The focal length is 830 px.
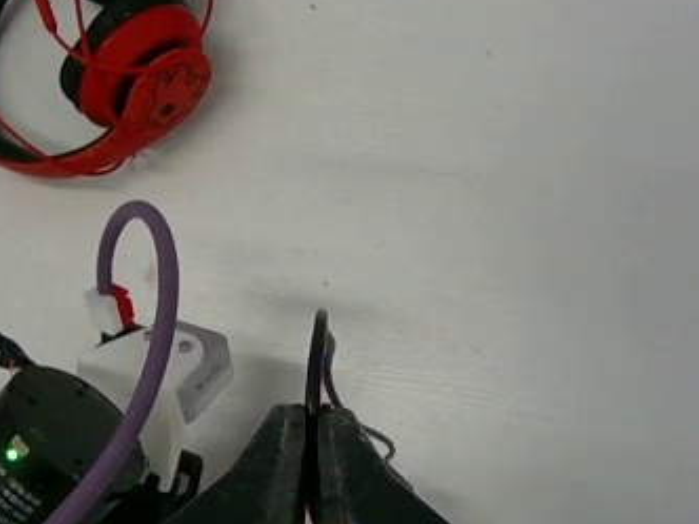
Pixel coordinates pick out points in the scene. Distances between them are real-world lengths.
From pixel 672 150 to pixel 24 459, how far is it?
1.247 feet

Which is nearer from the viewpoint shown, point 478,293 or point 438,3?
point 478,293

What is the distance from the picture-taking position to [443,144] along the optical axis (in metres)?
0.498

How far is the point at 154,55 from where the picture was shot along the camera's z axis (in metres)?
0.463

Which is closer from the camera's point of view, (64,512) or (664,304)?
(64,512)

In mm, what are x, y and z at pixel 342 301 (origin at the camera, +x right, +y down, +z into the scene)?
(-5, 24, 488)

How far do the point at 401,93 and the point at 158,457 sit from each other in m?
0.267

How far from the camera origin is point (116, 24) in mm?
454

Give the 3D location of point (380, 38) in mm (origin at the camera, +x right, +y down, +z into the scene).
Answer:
(18, -136, 518)

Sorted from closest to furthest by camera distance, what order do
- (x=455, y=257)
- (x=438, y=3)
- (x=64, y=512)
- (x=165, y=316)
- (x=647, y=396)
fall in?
(x=64, y=512)
(x=165, y=316)
(x=647, y=396)
(x=455, y=257)
(x=438, y=3)

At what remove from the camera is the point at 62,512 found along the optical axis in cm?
25.6

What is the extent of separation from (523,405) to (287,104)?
0.230 meters

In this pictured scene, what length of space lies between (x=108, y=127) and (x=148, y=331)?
0.162 metres

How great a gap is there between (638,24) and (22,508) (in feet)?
1.379

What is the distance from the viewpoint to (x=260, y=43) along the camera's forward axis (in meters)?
0.531

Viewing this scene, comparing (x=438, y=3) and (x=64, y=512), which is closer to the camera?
(x=64, y=512)

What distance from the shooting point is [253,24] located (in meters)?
0.534

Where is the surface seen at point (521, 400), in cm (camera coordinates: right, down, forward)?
(9.5, 7.7, 46.0)

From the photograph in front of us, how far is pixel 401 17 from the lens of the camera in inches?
20.41

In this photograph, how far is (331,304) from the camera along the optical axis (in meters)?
0.489

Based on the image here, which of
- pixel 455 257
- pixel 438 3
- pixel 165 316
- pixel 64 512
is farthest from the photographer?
pixel 438 3

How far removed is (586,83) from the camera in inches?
19.34

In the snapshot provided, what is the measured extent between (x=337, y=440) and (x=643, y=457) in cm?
37.1
